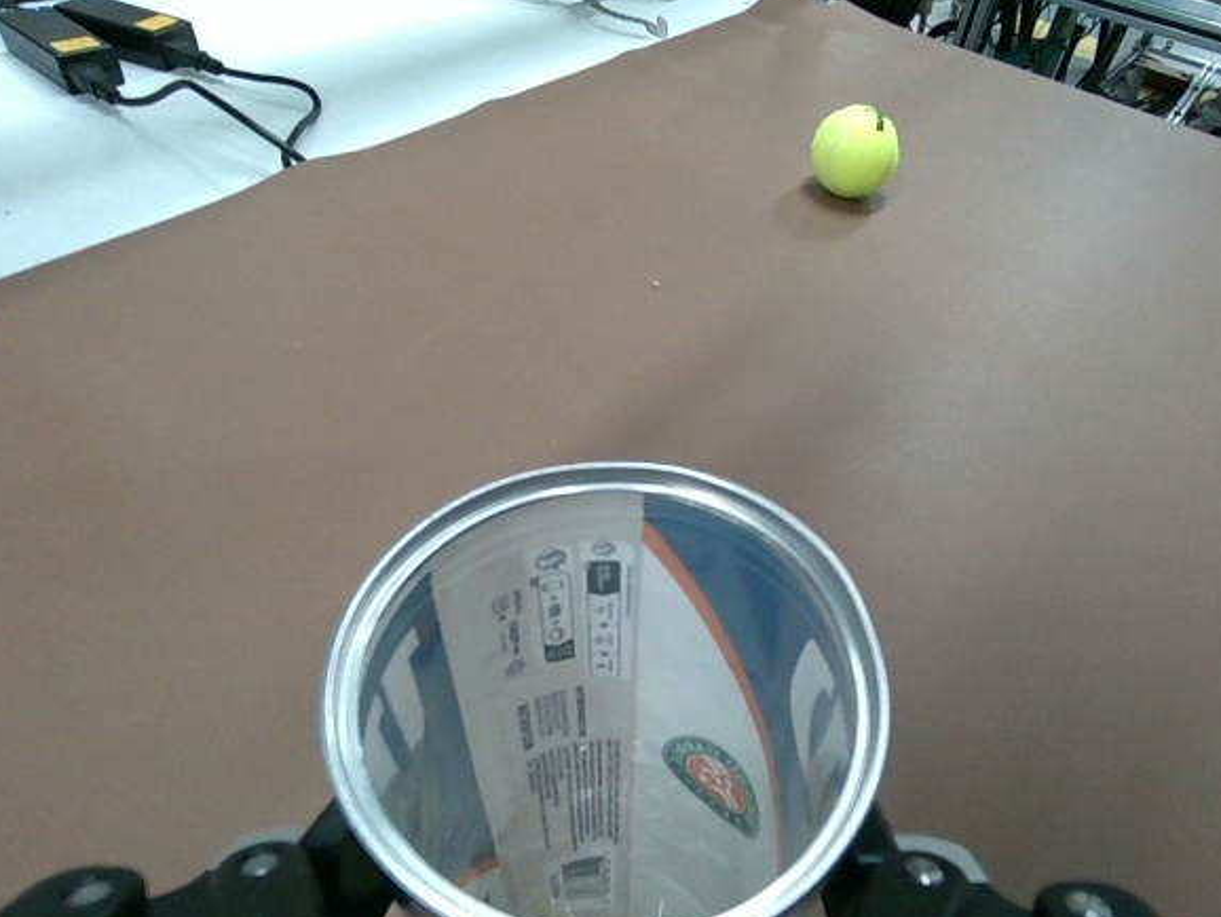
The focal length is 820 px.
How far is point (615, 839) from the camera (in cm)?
19.2
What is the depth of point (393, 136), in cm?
63.5
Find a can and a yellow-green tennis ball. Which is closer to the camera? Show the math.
Can: at (607, 706), depth ~ 16.8 cm
Yellow-green tennis ball: at (856, 146), depth ~ 60.7 cm
Depths: 16.8 < 60.7
Answer: can
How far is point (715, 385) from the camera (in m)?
0.470
